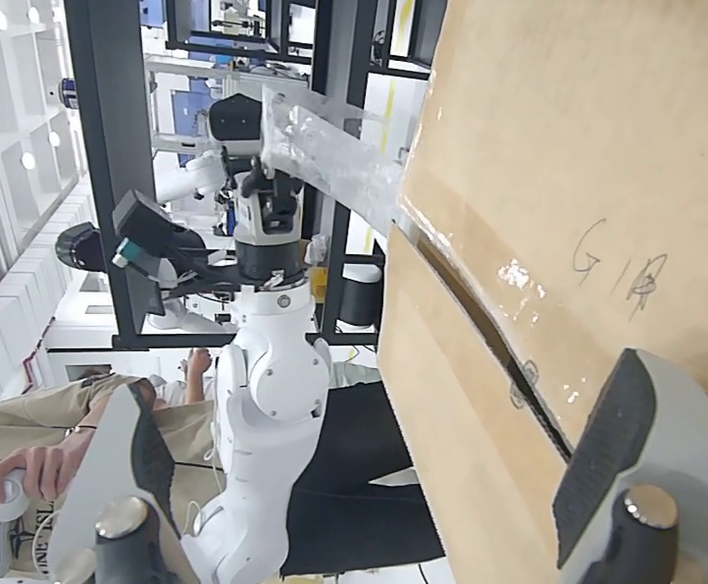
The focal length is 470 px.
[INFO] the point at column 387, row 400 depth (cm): 83.8
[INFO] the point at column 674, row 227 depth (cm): 10.0
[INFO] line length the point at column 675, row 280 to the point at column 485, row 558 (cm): 13.2
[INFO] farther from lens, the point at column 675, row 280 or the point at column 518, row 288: point at column 518, row 288
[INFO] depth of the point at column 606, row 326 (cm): 11.4
